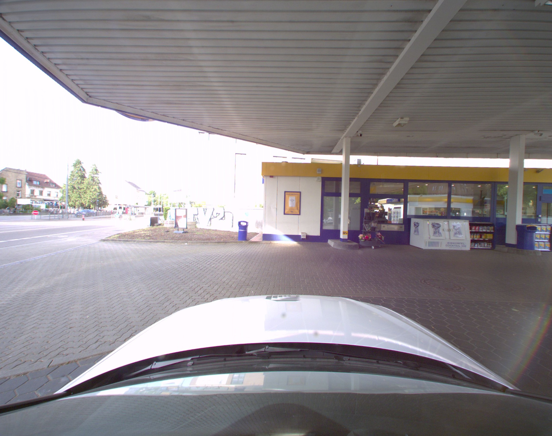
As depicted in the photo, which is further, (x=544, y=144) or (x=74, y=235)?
(x=74, y=235)

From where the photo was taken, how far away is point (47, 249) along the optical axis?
897 centimetres

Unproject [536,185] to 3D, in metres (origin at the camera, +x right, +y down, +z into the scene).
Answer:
(11.15, -1.36, 8.98)

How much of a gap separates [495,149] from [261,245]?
12.1 meters

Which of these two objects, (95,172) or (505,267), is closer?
(505,267)

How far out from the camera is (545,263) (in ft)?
21.0

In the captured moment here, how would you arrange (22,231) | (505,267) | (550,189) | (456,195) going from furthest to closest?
(22,231), (456,195), (550,189), (505,267)

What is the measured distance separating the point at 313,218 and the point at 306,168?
2.22 m

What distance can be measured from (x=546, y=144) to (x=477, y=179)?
12.0ft

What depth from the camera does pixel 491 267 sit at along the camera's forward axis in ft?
19.3

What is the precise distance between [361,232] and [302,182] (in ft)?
11.2

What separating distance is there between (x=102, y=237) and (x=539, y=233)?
22.1m

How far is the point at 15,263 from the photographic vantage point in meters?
6.47

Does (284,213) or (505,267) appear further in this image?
(284,213)

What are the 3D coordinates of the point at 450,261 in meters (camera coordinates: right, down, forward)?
(5.41, 1.39, 6.53)

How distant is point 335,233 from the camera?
30.7ft

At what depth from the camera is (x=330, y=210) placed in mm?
9376

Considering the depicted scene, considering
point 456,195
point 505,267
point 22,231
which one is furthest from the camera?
point 22,231

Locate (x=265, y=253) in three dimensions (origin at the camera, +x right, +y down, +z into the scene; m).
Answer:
(-0.50, 1.26, 7.27)

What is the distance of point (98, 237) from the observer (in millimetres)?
13185

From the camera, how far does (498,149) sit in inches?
389

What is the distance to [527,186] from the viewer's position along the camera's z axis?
9957 mm

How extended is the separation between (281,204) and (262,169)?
5.79 ft
